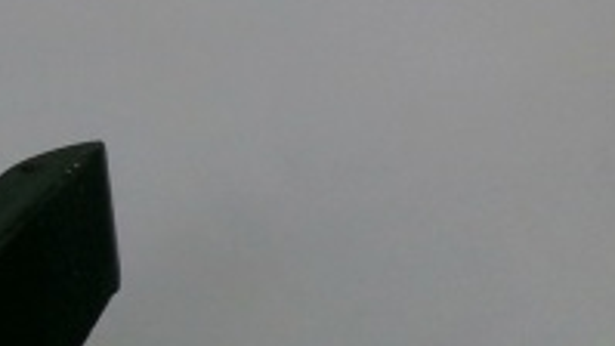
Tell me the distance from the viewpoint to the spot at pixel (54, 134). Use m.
0.255 m.

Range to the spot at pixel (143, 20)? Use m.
0.315 m.

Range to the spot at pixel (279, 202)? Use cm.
23.6 cm.

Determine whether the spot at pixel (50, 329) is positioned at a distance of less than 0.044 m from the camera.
No.

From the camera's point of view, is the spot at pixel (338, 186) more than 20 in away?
No.

